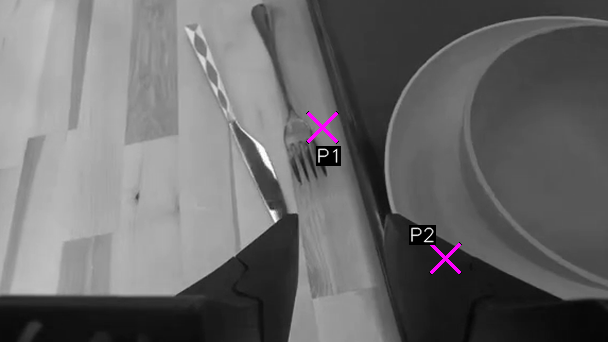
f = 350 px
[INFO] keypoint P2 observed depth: 7 centimetres.
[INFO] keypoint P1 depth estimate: 28 centimetres.
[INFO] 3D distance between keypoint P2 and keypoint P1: 22 centimetres.
